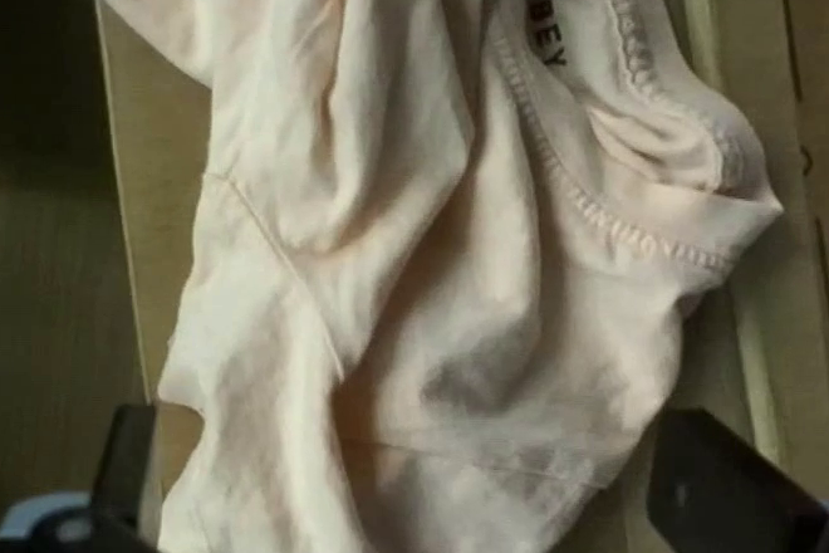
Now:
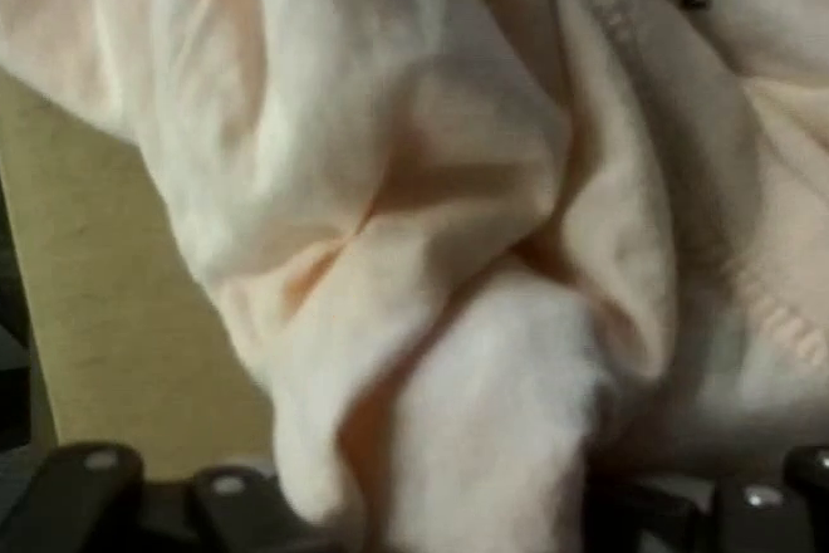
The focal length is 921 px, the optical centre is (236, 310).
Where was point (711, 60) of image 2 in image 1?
[566, 95]
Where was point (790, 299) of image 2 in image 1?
[601, 225]
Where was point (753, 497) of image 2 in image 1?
on the gripper
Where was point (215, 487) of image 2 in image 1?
on the gripper
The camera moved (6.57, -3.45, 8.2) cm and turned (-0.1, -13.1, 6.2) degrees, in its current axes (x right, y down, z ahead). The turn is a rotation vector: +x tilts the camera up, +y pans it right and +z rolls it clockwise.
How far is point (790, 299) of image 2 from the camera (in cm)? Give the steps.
In image 1: (601, 225)
Lens distortion: small
Without the rotation = (601, 225) rotated by (0.1, 13.1, -6.2) degrees = (860, 156)
Shift in y = 156 − 299 = -143 px
Pixels from centre = 156 − 310 = -154 px
Depth = (focal length × move down − pixels from centre × move ahead) ÷ shift = (921 × (-3.45) − (-154) × 8.2) ÷ (-143) = (-3177.45 − (-1262.8)) ÷ (-143) = -1914.65 ÷ (-143) = 13.4 cm
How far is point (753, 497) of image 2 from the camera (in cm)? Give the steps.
In image 1: it moves with the camera, so can't triangulate
Depth by eye ≈ 11.4 cm
